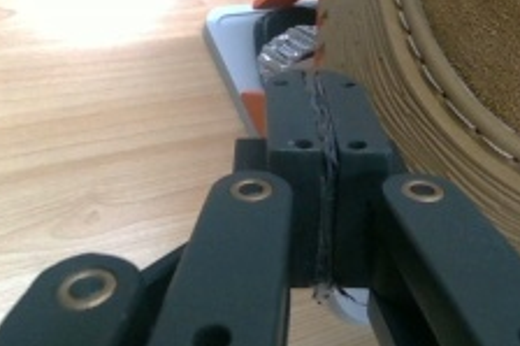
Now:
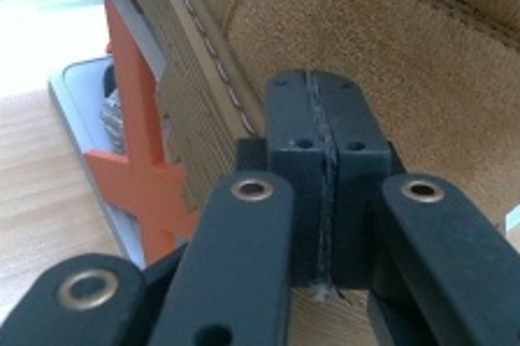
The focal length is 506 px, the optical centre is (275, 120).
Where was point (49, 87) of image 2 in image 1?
[205, 32]
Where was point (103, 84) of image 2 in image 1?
[253, 37]
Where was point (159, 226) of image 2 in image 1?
hidden
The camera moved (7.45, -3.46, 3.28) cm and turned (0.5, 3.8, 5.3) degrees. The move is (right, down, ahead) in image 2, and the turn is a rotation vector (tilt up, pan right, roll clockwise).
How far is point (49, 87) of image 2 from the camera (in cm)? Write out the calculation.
Same point in image 1: (205, 32)
Lens distortion: small
Corrected for the turn = (205, 32) rotated by (-0.5, -3.8, -5.3) degrees = (163, 44)
Parallax in x = 163 − 49 = 114 px
Pixels from centre = 163 − 275 = -112 px
Depth = (focal length × move right − pixels from centre × move ahead) ÷ parallax = (506 × 7.45 − (-112) × 3.28) ÷ 114 = (3769.7 − (-367.36)) ÷ 114 = 4137.06 ÷ 114 = 36.3 cm
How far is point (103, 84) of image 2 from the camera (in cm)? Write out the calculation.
Same point in image 1: (253, 37)
Lens distortion: small
Corrected for the turn = (253, 37) rotated by (-0.5, -3.8, -5.3) degrees = (212, 45)
Parallax in x = 212 − 103 = 109 px
Pixels from centre = 212 − 275 = -63 px
Depth = (focal length × move right − pixels from centre × move ahead) ÷ parallax = (506 × 7.45 − (-63) × 3.28) ÷ 109 = (3769.7 − (-206.64)) ÷ 109 = 3976.34 ÷ 109 = 36.5 cm
